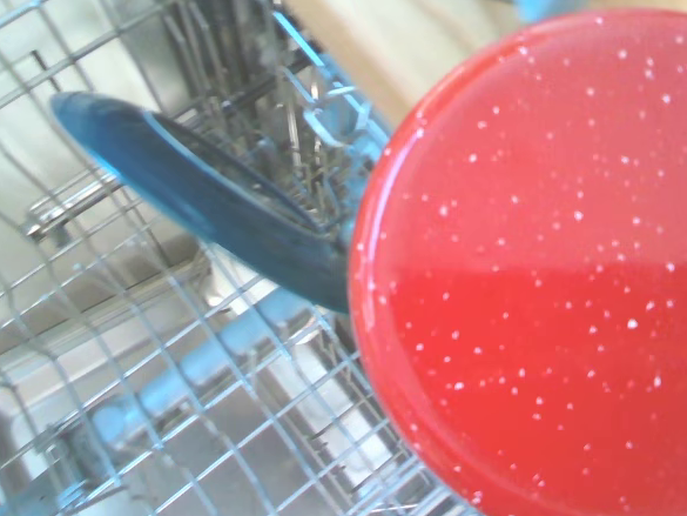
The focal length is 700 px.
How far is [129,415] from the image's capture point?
463 millimetres

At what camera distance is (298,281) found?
33.7cm

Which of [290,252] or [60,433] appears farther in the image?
[60,433]

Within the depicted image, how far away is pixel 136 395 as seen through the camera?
1.538 feet

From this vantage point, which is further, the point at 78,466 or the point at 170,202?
the point at 78,466

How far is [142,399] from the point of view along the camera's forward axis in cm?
46.6

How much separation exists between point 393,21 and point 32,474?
1.332ft

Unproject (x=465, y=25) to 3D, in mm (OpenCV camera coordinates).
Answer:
(42, -79, 241)

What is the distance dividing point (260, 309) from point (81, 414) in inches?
5.23

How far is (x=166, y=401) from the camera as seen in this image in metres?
0.465

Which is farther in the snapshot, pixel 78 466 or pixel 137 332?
pixel 137 332

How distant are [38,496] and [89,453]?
0.151 feet

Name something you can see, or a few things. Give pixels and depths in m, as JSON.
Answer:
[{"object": "blue utensil", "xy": [209, 195], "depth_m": 0.317}]

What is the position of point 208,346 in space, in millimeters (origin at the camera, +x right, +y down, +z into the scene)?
(-91, 59, 476)

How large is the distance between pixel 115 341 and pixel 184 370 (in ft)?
1.211

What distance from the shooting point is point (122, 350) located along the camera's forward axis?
31.70 inches

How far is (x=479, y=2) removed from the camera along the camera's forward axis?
243 mm

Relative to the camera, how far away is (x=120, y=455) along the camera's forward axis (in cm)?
46.2
